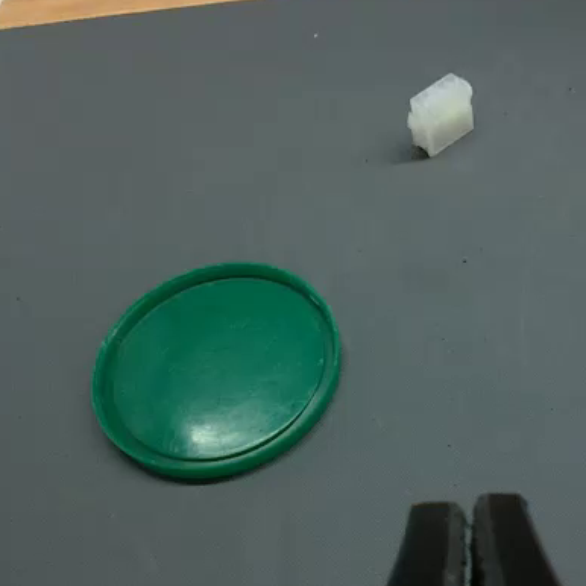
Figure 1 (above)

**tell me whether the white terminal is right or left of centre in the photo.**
Right

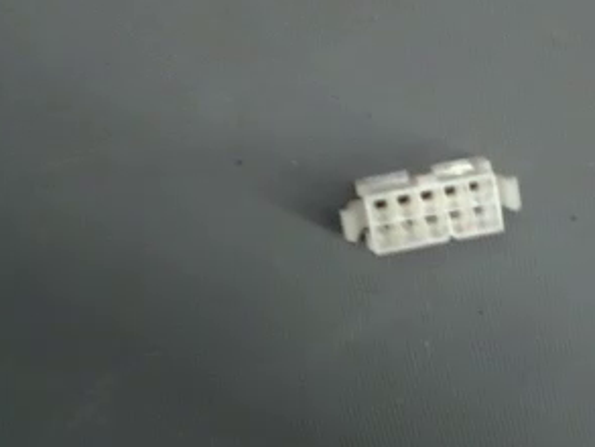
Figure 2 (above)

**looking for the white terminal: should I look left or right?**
Right

